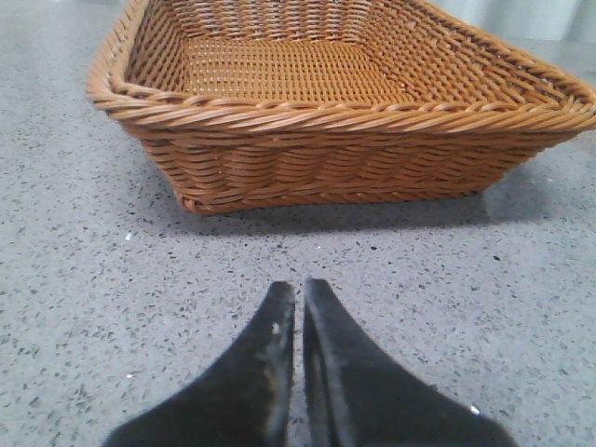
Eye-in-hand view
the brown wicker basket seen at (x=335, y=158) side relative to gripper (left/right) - right
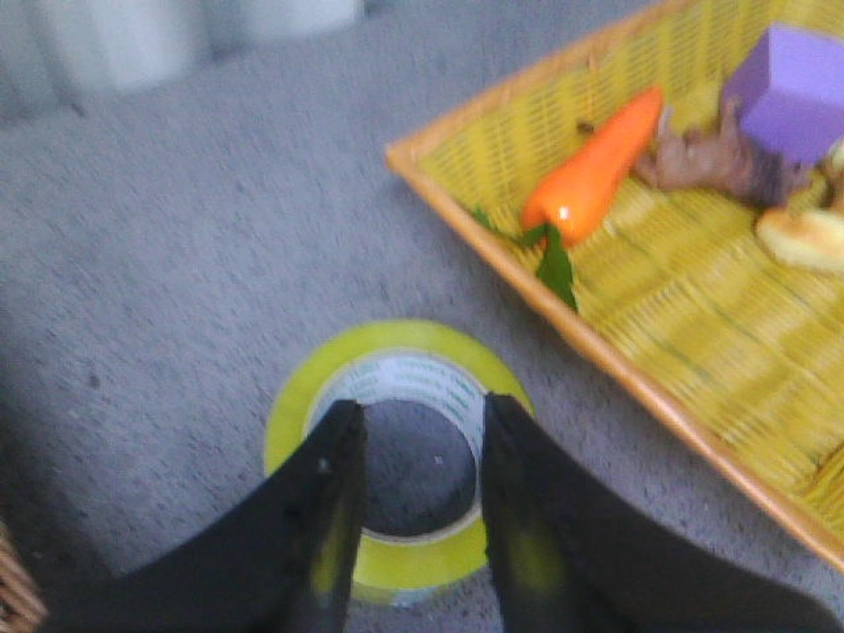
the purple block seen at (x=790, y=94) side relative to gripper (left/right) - right
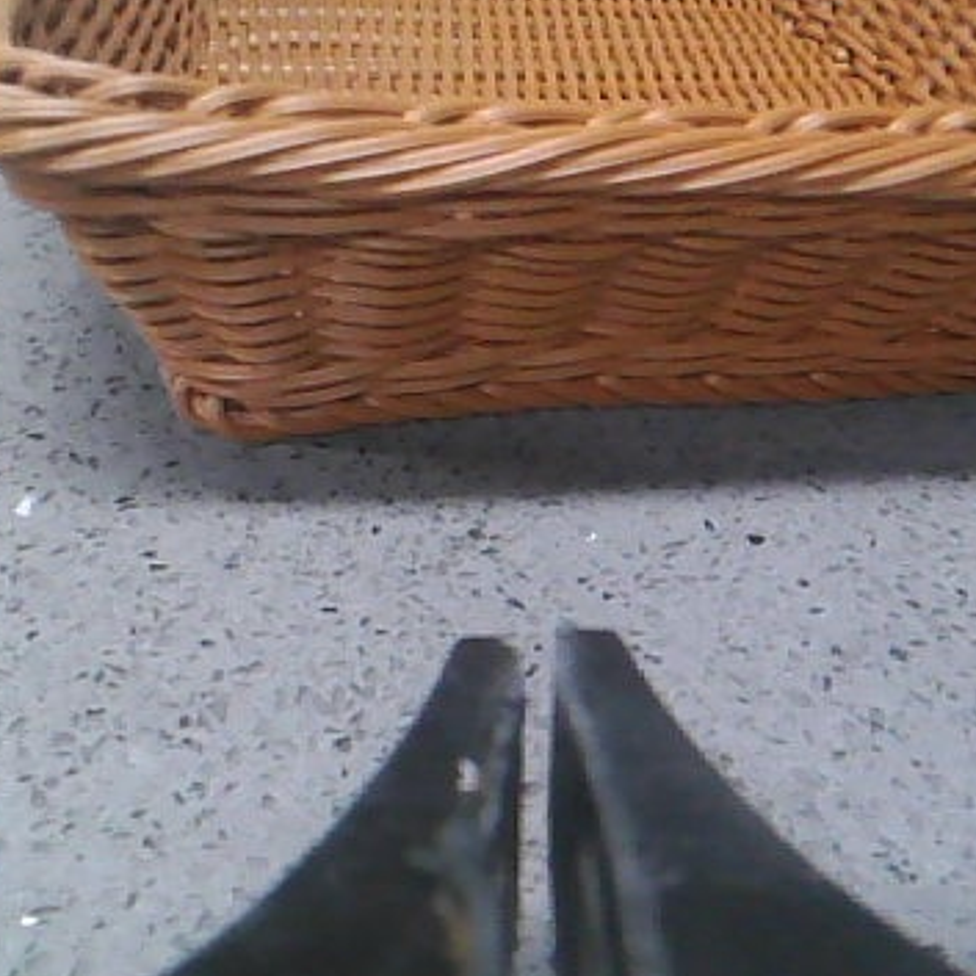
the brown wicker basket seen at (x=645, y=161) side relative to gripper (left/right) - right
